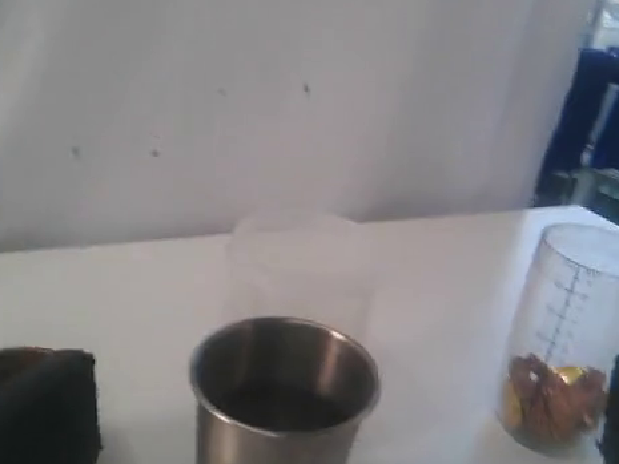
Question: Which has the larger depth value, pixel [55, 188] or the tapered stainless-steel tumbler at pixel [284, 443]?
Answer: Pixel [55, 188] is the farther one.

